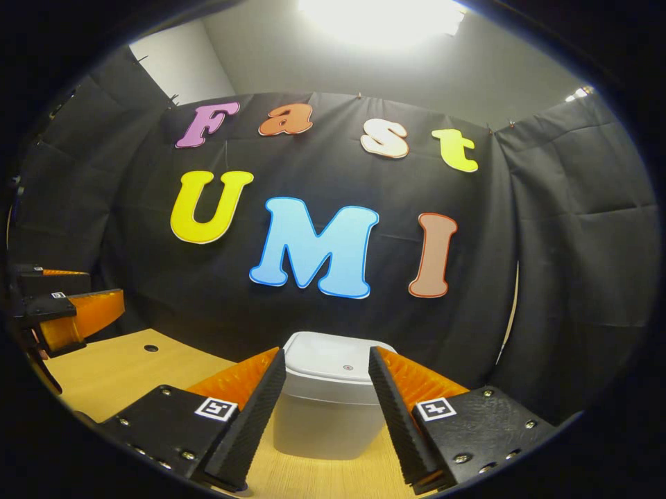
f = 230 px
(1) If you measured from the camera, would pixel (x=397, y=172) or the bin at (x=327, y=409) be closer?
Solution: The bin at (x=327, y=409).
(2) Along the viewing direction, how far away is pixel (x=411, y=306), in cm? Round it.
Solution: 65 centimeters.
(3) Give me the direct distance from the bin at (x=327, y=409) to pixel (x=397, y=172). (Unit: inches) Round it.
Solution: 30 inches.
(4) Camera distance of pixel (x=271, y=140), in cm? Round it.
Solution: 72 centimeters.
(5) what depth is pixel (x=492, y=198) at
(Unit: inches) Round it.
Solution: 27 inches.
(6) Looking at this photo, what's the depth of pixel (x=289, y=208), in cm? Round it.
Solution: 67 centimeters.
